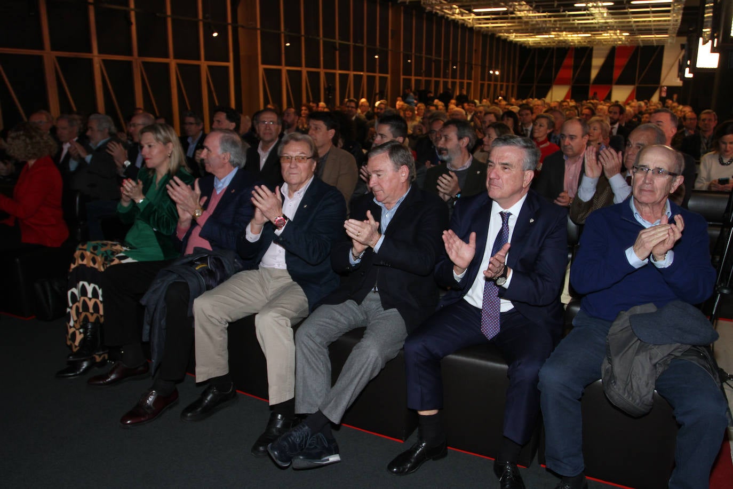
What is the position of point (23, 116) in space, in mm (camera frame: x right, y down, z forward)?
(-4821, -1797, 7672)

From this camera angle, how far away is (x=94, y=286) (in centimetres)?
327

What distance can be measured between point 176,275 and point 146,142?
3.27 ft

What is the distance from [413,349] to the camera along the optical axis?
7.73ft

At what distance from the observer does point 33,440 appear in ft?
8.57

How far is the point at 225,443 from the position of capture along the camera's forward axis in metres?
2.60

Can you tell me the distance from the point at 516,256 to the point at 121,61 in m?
8.56

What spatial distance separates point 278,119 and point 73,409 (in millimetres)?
3414

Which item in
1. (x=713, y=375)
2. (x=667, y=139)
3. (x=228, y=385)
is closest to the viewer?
(x=713, y=375)

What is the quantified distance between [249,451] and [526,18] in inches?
821

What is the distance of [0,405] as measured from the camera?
2914 millimetres

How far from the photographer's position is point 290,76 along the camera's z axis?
41.0 feet

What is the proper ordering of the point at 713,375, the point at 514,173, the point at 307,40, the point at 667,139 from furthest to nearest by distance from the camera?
the point at 307,40
the point at 667,139
the point at 514,173
the point at 713,375

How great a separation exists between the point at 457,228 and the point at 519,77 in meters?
30.1

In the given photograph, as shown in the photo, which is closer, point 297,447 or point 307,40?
point 297,447

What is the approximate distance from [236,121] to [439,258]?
4145mm

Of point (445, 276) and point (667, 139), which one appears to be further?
point (667, 139)

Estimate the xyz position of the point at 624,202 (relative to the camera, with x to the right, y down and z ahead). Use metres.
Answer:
(1.16, -0.19, 2.45)

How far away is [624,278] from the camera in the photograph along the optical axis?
234 centimetres

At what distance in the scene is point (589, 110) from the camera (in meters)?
9.75

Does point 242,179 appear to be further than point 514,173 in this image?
Yes

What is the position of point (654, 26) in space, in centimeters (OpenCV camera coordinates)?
(1108, -839, 2100)

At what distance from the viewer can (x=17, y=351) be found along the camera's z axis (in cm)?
354
